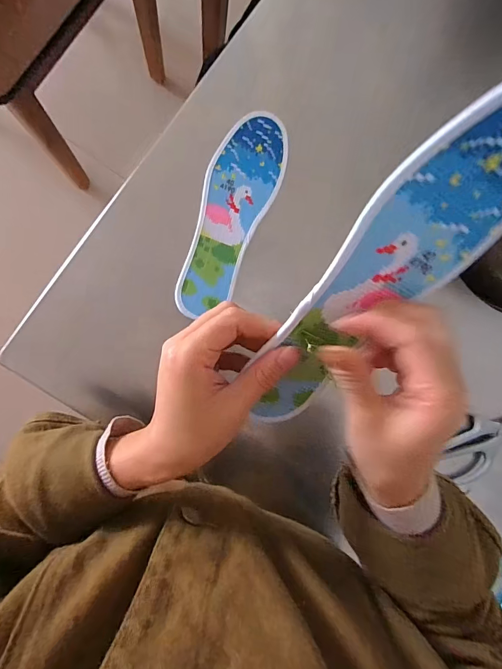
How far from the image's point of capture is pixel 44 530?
0.250m

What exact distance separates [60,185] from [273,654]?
1461mm

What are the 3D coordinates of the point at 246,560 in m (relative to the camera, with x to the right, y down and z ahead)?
(-0.003, 0.144, 0.241)

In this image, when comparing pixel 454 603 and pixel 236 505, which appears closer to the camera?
pixel 454 603

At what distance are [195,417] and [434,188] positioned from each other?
0.581ft

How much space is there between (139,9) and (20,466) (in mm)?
952

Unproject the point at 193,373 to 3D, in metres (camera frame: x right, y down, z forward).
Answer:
(-0.034, 0.023, 0.221)

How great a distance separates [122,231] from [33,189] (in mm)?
1054

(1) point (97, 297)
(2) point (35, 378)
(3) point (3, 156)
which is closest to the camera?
(2) point (35, 378)

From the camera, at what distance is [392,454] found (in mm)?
206

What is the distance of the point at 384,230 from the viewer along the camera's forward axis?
0.193 m

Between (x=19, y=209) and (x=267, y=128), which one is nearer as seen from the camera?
(x=267, y=128)

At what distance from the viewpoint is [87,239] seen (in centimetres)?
40.8

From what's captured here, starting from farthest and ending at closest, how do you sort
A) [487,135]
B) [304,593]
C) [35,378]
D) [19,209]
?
[19,209] > [35,378] > [304,593] > [487,135]

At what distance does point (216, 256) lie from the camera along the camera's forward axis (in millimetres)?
415

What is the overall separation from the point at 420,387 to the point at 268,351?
89 millimetres

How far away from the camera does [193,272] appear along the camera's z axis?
1.346ft

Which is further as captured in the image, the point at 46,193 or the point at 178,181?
the point at 46,193

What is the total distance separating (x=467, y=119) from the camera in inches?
6.15

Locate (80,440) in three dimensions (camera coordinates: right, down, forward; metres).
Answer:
(-0.123, 0.077, 0.271)

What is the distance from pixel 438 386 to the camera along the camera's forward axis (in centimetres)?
19.2

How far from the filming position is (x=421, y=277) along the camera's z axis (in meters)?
0.220

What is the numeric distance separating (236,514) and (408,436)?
0.510 ft
